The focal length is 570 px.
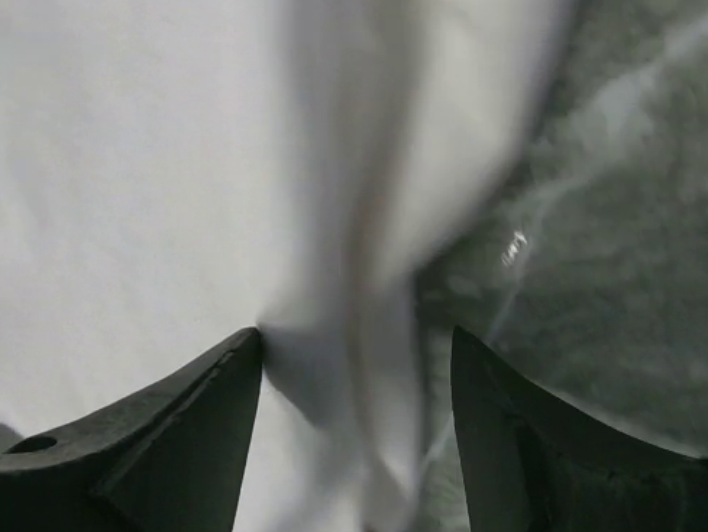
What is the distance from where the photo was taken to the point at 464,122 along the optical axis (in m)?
0.129

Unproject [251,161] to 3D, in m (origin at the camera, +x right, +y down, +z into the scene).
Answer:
(-0.028, -0.028, 0.155)

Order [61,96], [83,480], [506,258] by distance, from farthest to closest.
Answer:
[61,96] → [506,258] → [83,480]

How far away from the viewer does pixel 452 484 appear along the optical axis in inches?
6.81

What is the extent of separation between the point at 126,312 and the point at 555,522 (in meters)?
0.177

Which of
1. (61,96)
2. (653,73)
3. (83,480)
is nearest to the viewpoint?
(83,480)

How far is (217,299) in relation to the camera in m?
0.181

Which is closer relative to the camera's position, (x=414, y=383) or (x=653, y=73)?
(x=653, y=73)

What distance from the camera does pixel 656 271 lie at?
0.121 meters

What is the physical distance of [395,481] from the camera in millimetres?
180

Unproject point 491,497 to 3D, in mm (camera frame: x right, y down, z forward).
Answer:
(23, 38, 92)

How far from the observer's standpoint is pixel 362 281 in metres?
0.154

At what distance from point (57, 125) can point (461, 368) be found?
15.1 cm

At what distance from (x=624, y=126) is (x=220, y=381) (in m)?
0.096

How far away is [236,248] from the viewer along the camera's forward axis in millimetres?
169

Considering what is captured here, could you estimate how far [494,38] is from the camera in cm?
12.0

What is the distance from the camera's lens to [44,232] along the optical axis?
210mm

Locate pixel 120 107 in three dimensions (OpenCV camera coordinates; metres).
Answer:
(-0.069, -0.047, 0.172)

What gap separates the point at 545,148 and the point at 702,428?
7.4cm

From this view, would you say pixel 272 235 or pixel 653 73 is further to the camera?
pixel 272 235

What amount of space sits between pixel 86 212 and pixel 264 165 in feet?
0.258

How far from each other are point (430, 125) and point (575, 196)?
0.037 m

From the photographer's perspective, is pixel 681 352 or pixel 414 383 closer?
pixel 681 352
